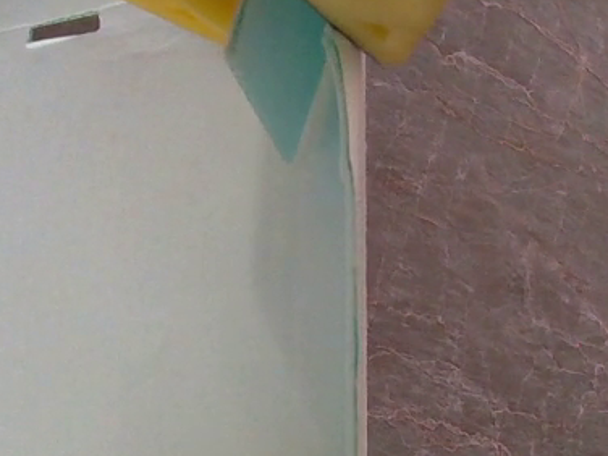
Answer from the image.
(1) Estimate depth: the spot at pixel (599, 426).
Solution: It's roughly 198 mm from the lens.
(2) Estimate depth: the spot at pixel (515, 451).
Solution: It's roughly 187 mm from the lens.
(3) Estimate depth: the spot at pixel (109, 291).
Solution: It's roughly 143 mm from the lens.
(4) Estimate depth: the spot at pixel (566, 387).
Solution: It's roughly 201 mm from the lens.
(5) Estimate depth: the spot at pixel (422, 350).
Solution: It's roughly 195 mm from the lens.
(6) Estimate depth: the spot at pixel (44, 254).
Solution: It's roughly 147 mm from the lens.
